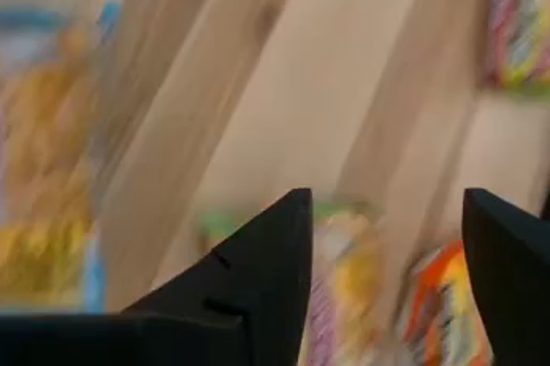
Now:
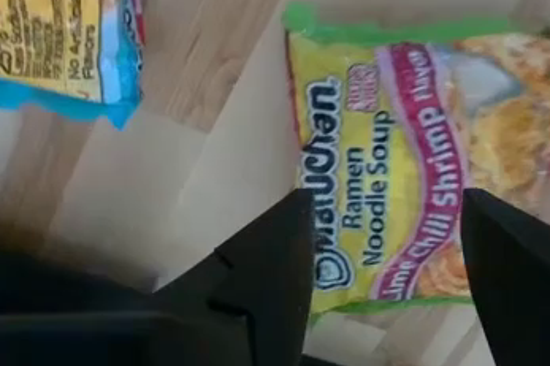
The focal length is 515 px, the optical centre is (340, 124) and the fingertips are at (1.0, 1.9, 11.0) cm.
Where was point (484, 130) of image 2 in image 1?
[339, 275]
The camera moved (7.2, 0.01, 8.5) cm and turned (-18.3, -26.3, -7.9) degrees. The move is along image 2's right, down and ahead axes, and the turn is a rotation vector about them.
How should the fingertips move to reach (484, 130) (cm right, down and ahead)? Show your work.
Same point in image 1: (339, 275)
Lens distortion: small
With the camera's turn undone = (339, 275) rotated by (18.3, 26.3, 7.9) degrees = (578, 126)
Shift in x = 578 - 484 = 94 px
Pixels from centre = 578 - 340 = 238 px
Depth = (focal length · move right - pixels from centre · move ahead) / shift = (515 · 7.2 - 238 · 8.5) / 94 = (3708 - 2023) / 94 = 1685 / 94 = 17.9 cm
Right of the camera = (x - centre x) · depth / focal length = (484 - 340) · 17.9 / 515 = 5.0 cm
Down from the camera = (y - centre y) · depth / focal length = (130 - 124) · 17.9 / 515 = 0.2 cm
Offset = (right, down, depth) - fingertips = (5.0, 0.2, 17.9) - (1.0, 1.9, 11.0) = (4.0, -1.7, 6.9) cm
Between the fingers? no
